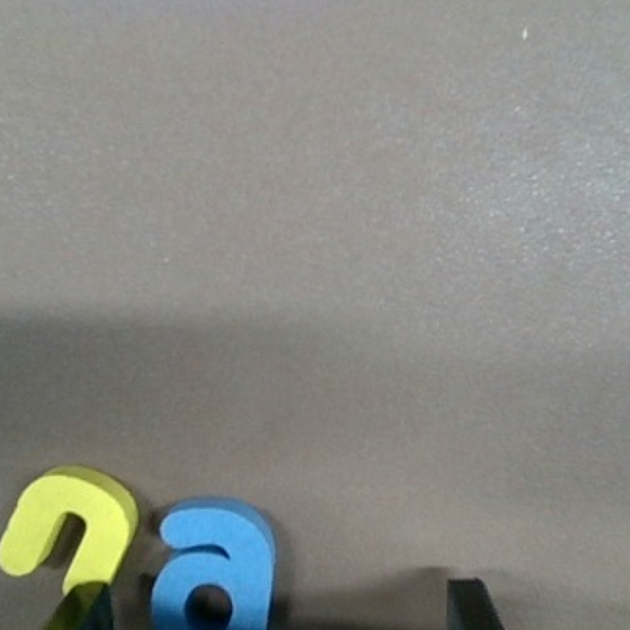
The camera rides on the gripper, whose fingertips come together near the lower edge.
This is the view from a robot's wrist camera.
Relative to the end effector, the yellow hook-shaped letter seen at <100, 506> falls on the left.
